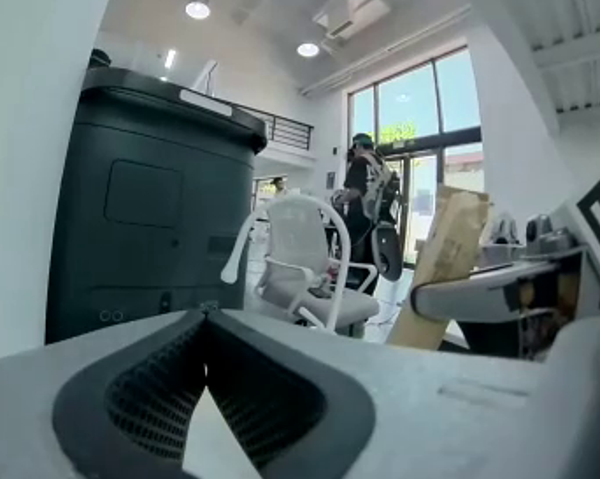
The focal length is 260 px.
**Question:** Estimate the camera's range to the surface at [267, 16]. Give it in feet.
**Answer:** About 14.6 ft.

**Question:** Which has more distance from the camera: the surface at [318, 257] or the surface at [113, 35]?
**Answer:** The surface at [113, 35].

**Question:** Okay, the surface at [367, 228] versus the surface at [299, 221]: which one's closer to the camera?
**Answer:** The surface at [299, 221].

